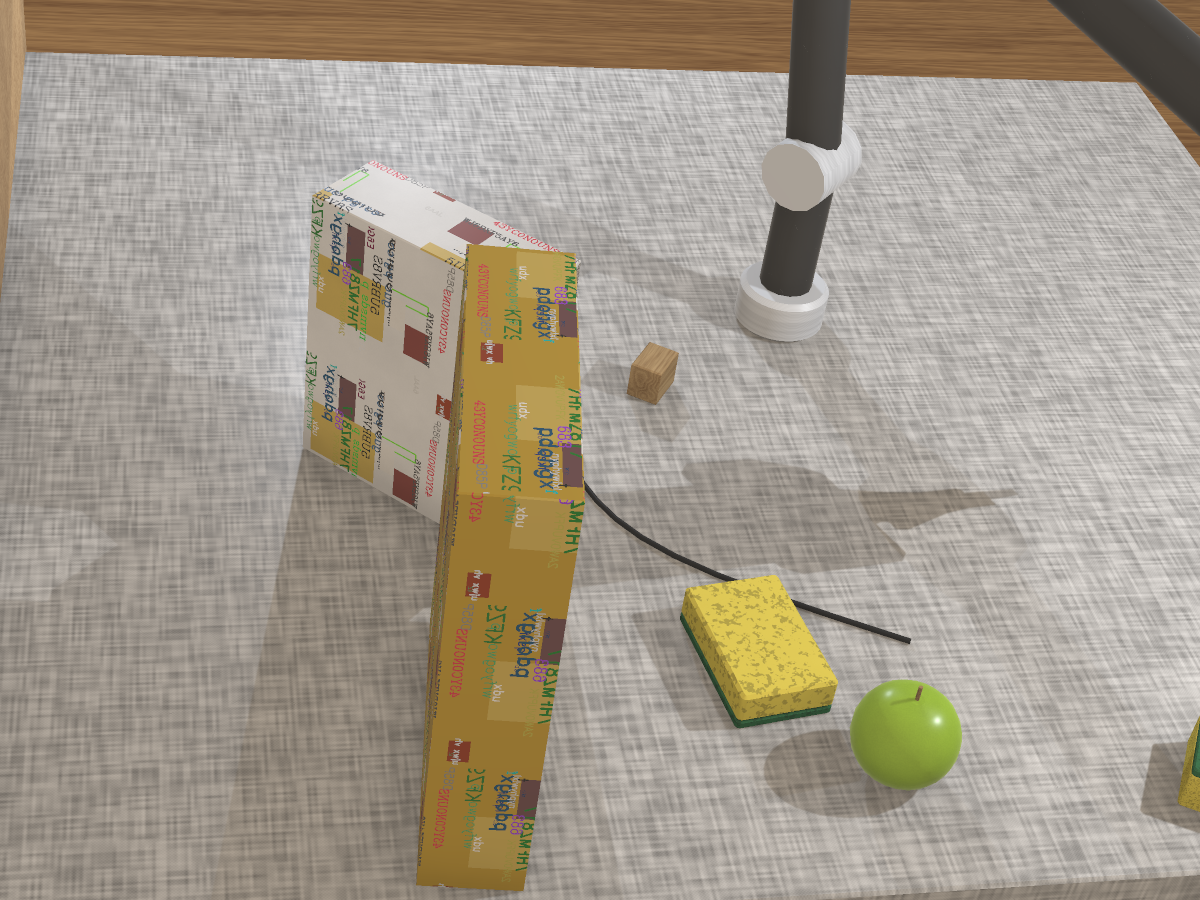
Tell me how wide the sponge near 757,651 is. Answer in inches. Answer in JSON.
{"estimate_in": 2.7}
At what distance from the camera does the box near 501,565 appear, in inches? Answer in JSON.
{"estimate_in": 35.7}
